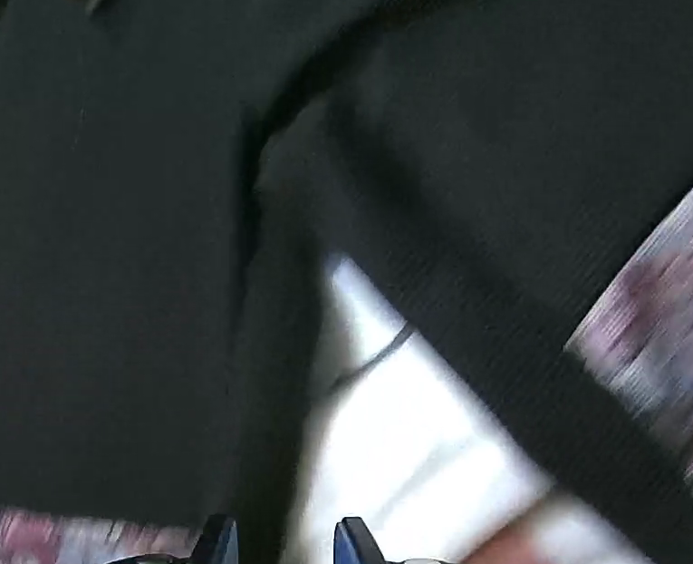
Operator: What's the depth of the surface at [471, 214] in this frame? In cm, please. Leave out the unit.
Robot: 19.4
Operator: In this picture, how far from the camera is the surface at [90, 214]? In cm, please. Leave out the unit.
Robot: 27.4
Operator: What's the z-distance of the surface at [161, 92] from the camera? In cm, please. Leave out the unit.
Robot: 27.1
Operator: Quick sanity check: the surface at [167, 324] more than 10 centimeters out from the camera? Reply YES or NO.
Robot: YES
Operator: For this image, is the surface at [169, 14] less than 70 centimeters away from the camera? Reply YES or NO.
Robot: YES
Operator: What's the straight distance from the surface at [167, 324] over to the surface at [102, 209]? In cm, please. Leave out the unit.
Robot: 6.6
